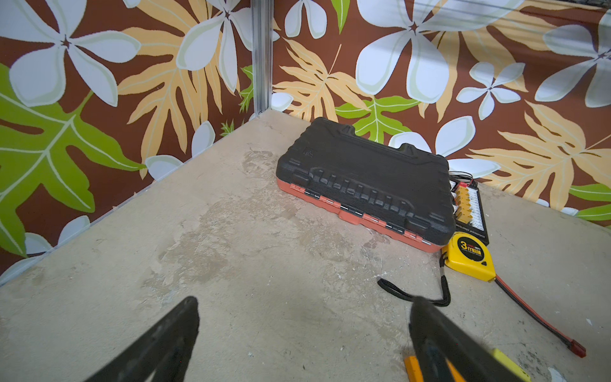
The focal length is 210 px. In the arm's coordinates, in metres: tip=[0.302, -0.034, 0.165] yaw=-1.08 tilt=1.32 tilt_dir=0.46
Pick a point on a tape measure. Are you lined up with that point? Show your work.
Tape measure: pixel (469, 255)
Where the gripper would land, going straight down: below the image
Error right in the image ≈ 0.246 m
Error up in the image ≈ 0.123 m
Image right, in the arm's axes = (cos(yaw), sin(yaw)) = (cos(-1.08), sin(-1.08)) = (0.471, -0.882)
Image up, in the arm's axes = (-sin(yaw), cos(yaw)) = (0.882, 0.471)
Move = error right × image right + error up × image up = 0.246 × (0.471, -0.882) + 0.123 × (0.882, 0.471) = (0.224, -0.159) m
Target = tip + move = (0.302, -0.034) + (0.224, -0.159) = (0.526, -0.193) m
Length of the move = √(0.224² + (-0.159)²) = 0.275 m
Lined up (within 0.02 m)? 0.275 ≥ 0.02, so no
